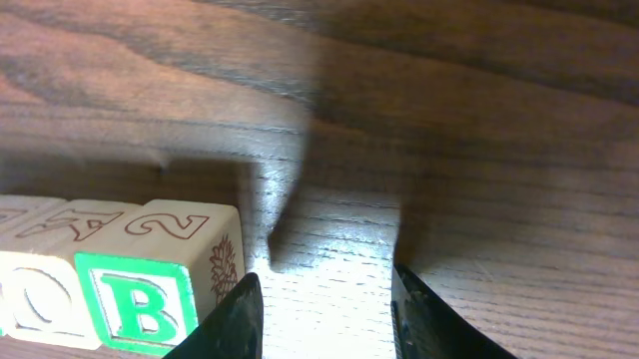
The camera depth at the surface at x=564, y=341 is 96 mm.
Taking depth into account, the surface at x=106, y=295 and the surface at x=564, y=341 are 129 mm apart.
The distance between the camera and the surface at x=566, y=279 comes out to 89 mm.
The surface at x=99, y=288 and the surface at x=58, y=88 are 61 mm apart.
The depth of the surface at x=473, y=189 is 85 mm.
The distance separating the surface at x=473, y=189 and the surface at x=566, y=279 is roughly 38 mm.
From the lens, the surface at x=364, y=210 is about 92 mm away.
